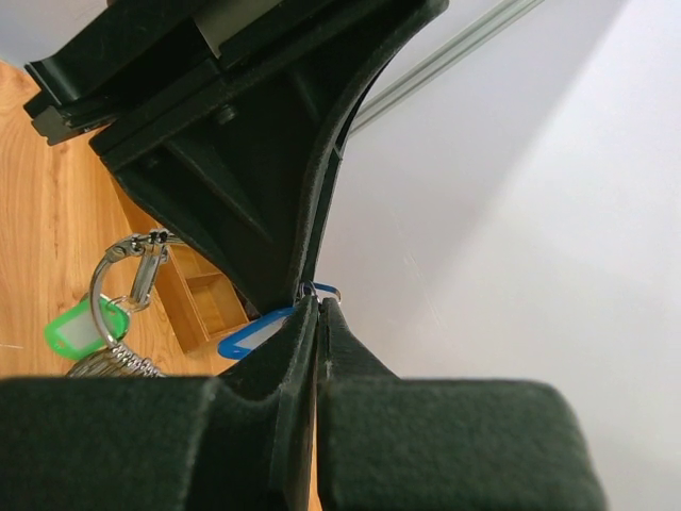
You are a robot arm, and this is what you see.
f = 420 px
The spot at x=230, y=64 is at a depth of 9.3 cm.
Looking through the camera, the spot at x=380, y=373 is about 8.0 cm away.
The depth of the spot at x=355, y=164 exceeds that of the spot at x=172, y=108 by 77.3 cm.
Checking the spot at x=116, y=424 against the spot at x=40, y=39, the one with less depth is the spot at x=116, y=424.
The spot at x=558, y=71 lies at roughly 69.3 cm from the camera.
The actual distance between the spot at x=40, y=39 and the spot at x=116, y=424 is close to 75.7 cm.
